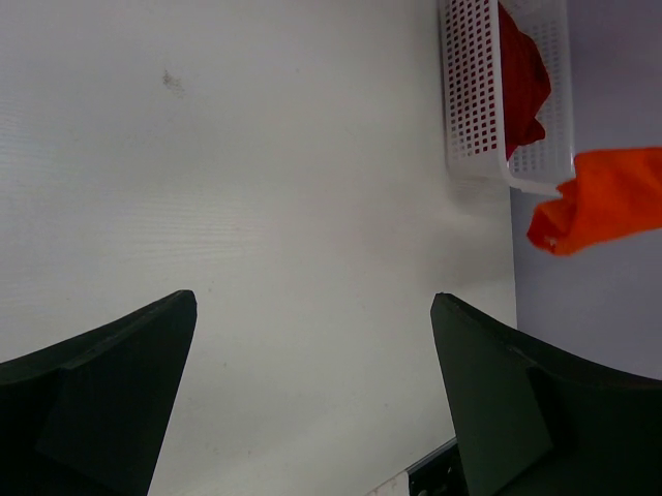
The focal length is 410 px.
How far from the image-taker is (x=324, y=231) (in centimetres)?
43.7

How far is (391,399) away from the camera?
0.502 meters

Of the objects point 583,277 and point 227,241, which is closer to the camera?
point 227,241

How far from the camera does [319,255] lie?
43.1 cm

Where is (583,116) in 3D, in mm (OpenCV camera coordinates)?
(441, -237, 685)

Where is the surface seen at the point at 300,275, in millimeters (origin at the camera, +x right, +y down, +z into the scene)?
(-27, 21, 414)

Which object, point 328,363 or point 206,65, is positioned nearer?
point 206,65

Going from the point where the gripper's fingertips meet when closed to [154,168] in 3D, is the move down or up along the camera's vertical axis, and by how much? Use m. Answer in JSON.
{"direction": "up", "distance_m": 0.085}

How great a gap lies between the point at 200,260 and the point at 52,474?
0.277m

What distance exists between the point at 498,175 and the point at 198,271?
15.59 inches

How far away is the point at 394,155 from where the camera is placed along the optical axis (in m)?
0.519

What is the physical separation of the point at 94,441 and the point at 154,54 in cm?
32.4

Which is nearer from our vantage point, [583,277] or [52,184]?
[52,184]

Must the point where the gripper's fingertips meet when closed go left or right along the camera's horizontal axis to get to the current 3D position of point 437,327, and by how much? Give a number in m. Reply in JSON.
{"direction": "right", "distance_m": 0.044}

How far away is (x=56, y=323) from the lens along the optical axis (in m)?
0.275

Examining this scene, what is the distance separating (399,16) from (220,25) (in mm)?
281

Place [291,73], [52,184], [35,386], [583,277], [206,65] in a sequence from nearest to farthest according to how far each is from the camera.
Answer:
[35,386], [52,184], [206,65], [291,73], [583,277]

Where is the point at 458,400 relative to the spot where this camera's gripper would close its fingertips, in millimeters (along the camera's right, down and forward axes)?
(44, 26, -31)

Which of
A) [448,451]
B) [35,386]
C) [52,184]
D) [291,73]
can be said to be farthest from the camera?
[448,451]

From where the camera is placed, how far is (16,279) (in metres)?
0.261

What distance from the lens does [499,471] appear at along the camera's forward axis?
91 millimetres

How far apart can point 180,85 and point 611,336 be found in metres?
0.747

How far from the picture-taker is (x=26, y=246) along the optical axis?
264mm

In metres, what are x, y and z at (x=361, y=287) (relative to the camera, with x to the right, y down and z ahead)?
(0.040, 0.039, 0.472)

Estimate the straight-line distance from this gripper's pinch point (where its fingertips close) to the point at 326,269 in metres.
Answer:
0.288

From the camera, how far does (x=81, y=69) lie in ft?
0.945

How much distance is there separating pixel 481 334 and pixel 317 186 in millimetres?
347
